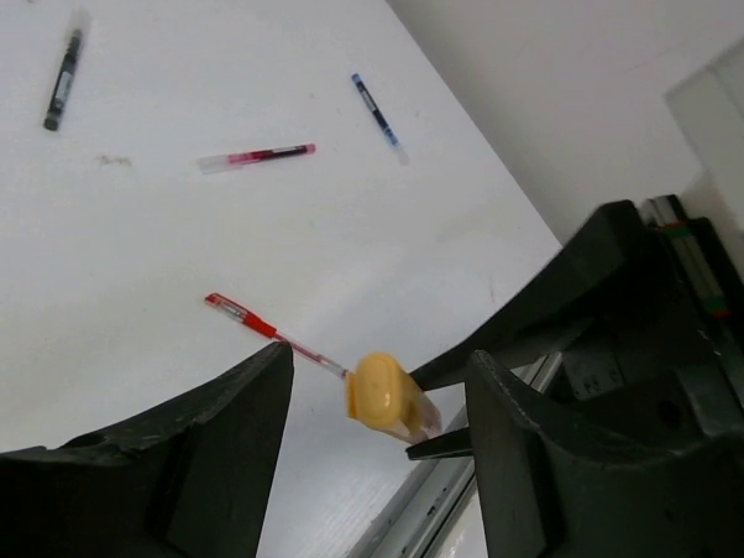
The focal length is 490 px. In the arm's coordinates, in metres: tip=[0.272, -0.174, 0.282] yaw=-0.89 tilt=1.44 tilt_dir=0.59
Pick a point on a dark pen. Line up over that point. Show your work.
Dark pen: at (62, 81)
Going straight down, the gripper lands at: (369, 359)
Offset right in the picture: about -0.163 m
Offset up in the picture: about 0.303 m
Picture right, in the arm's axes = (cos(yaw), sin(yaw)) = (cos(-0.89), sin(-0.89)) = (0.629, -0.777)
Picture up, in the arm's axes = (-sin(yaw), cos(yaw)) = (0.777, 0.629)
Move = offset right * picture right + offset up * picture up = -0.163 * (0.629, -0.777) + 0.303 * (0.777, 0.629) = (0.133, 0.317) m
Target = tip + move = (0.272, -0.174) + (0.133, 0.317) = (0.405, 0.143) m
Length of the move = sqrt(0.133^2 + 0.317^2) = 0.344 m
Lined up already (within 0.02 m)? 0.344 >= 0.02, so no
